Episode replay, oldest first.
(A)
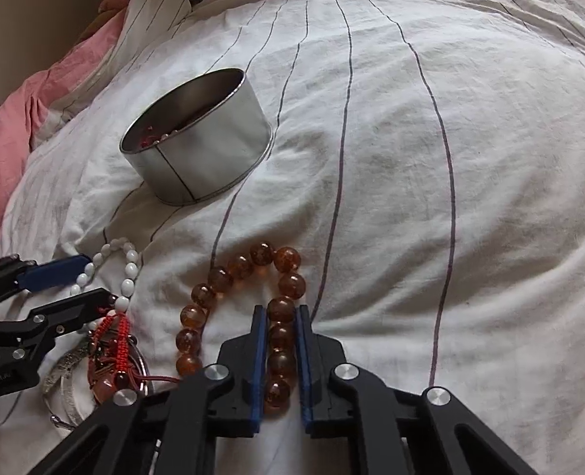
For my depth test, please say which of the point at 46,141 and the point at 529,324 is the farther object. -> the point at 46,141
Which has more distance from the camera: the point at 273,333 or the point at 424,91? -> the point at 424,91
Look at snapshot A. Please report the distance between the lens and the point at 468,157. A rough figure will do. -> 121 mm
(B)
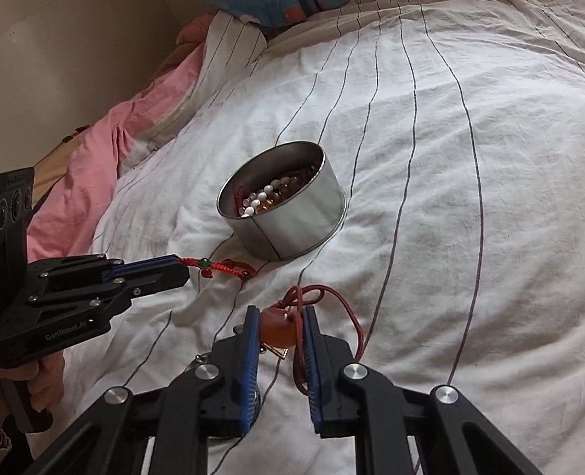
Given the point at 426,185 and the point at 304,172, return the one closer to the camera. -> the point at 426,185
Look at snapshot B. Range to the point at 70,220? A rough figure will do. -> 386 mm
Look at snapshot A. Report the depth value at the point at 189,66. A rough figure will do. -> 333 mm
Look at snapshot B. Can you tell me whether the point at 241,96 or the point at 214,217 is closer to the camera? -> the point at 214,217
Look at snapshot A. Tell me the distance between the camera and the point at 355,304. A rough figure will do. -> 112 mm
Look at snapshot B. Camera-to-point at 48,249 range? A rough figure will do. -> 361 mm
